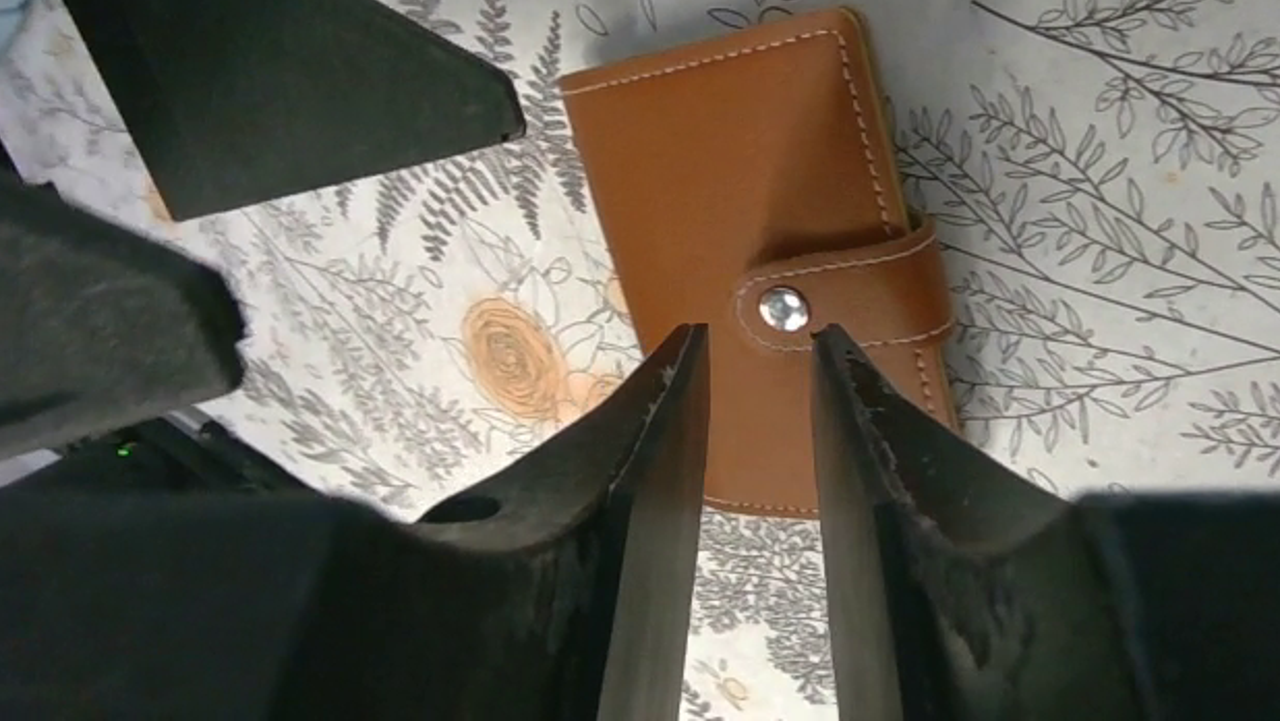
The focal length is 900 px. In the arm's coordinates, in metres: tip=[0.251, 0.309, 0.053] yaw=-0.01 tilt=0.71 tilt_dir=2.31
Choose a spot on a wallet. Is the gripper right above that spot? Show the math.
Wallet: pixel (769, 245)
Where the gripper would land: (826, 287)
Offset right in the picture: about -0.014 m
Offset up in the picture: about 0.005 m
Picture right, in the arm's axes = (cos(yaw), sin(yaw)) = (cos(-0.01), sin(-0.01)) = (1.000, -0.010)
Picture up, in the arm's axes = (-sin(yaw), cos(yaw)) = (0.010, 1.000)
Move = offset right * picture right + offset up * picture up = -0.014 * (1.000, -0.010) + 0.005 * (0.010, 1.000) = (-0.014, 0.005) m
Target = tip + move = (0.251, 0.309) + (-0.014, 0.005) = (0.237, 0.314) m
Length of the move = sqrt((-0.014)^2 + 0.005^2) = 0.015 m
Lined up (within 0.02 m)? 0.015 < 0.02, so yes
